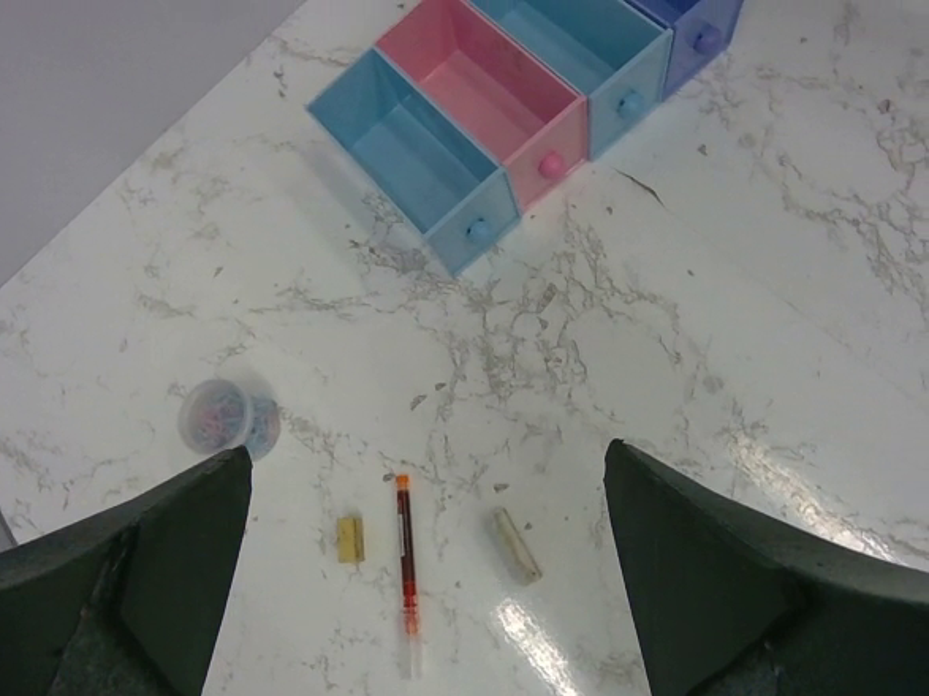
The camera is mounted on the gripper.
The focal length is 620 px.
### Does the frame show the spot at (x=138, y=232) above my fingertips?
yes

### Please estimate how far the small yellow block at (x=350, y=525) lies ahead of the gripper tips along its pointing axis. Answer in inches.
4.9 in

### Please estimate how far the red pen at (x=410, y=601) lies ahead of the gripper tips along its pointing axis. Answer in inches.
3.1 in

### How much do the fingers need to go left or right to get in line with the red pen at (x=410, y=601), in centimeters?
left by 1.3 cm

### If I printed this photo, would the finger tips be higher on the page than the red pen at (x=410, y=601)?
yes

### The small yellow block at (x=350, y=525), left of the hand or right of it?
left

